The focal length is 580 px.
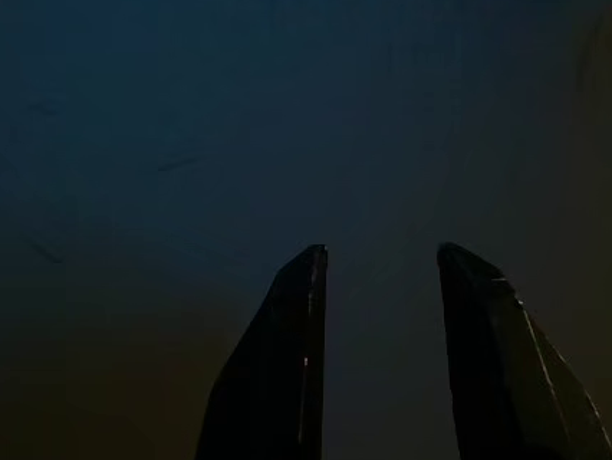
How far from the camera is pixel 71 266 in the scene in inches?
7.84

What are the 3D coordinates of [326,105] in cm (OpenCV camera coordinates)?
(0.8, -4.8, 22.0)

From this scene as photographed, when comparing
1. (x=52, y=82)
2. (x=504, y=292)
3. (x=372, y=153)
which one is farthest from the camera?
(x=372, y=153)

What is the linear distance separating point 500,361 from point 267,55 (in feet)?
0.508

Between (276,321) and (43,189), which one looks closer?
(276,321)

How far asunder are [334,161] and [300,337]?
0.504 feet

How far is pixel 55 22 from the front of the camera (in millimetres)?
171

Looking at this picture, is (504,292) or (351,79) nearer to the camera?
(504,292)

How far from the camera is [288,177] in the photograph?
223 mm

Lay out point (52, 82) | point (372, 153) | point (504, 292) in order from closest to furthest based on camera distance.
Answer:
point (504, 292) < point (52, 82) < point (372, 153)

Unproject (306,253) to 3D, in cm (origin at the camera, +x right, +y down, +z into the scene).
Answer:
(0.0, 0.4, 10.6)

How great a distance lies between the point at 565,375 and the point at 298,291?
4.1 centimetres

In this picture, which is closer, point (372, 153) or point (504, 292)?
point (504, 292)

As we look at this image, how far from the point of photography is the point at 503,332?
0.078 metres

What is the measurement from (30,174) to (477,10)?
18.2cm

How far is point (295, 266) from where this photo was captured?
0.331 feet

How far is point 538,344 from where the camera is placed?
0.077m

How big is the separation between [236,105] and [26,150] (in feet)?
0.225

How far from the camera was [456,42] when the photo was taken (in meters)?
0.235

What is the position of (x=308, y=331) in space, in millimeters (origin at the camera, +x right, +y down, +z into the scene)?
(0, 14, 84)

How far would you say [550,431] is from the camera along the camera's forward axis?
0.219 feet

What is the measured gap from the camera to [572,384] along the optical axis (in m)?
0.073
